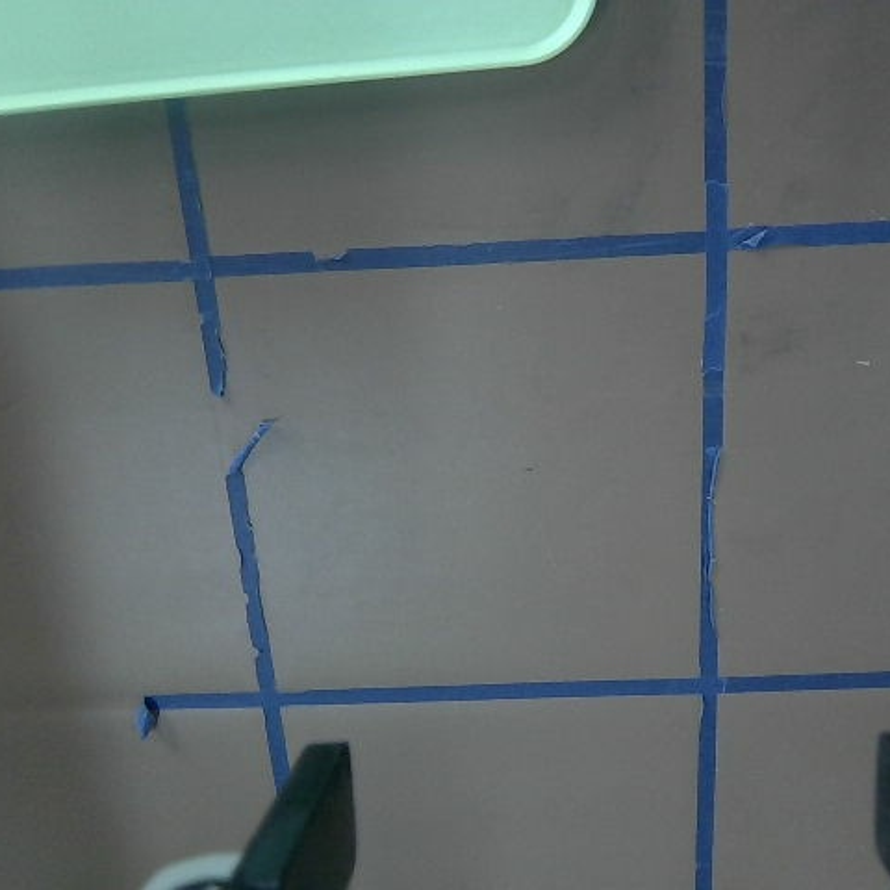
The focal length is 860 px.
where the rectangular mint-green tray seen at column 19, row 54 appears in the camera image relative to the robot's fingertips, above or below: above
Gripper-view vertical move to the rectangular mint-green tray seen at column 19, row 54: up
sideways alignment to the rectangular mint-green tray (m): left 0.247
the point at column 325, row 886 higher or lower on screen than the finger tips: lower
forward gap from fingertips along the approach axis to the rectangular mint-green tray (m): 0.239
